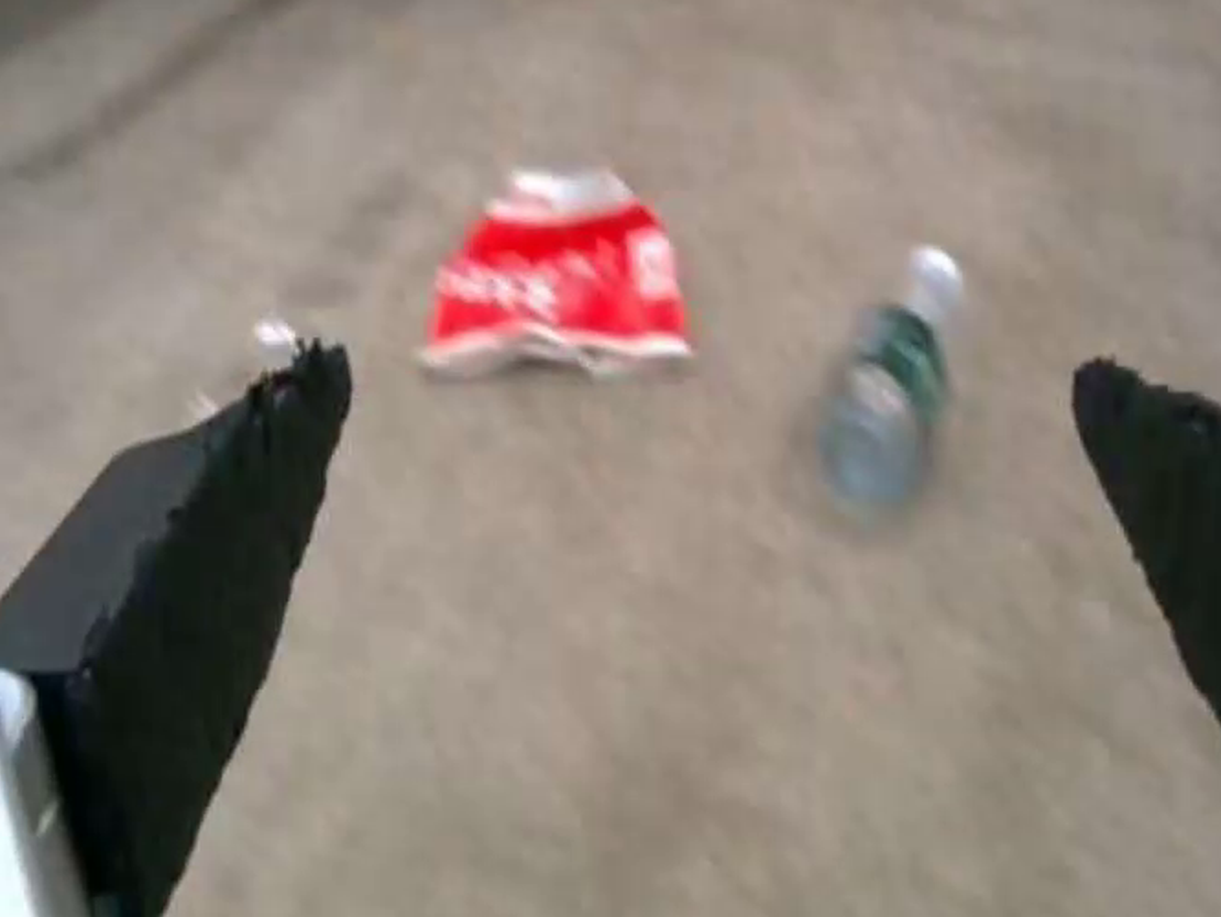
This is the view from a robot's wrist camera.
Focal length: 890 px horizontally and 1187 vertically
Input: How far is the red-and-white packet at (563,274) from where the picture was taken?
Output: Looks like 56.5 cm.
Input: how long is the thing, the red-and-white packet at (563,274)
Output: 15.1 cm, roughly.
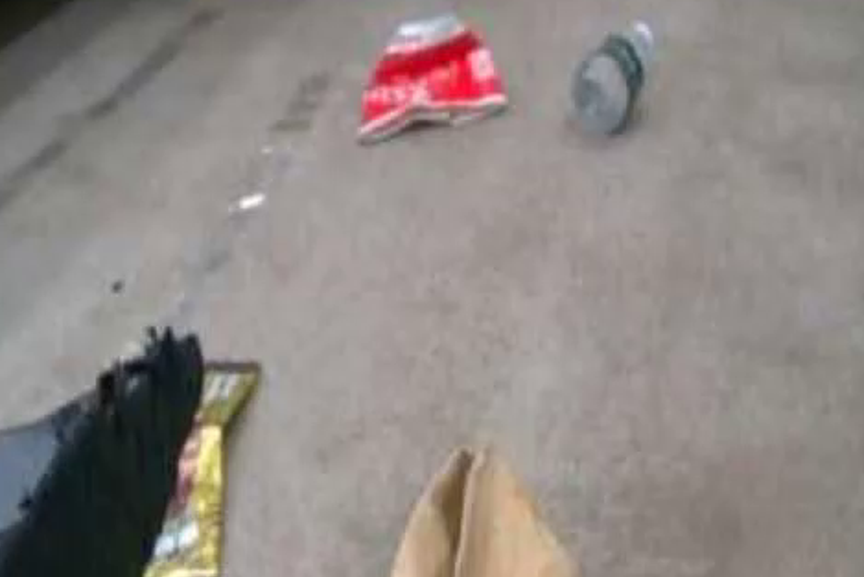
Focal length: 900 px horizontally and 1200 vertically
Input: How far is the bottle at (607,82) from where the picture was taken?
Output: Looks like 90.5 cm.
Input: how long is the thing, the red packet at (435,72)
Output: 14.3 cm, roughly.
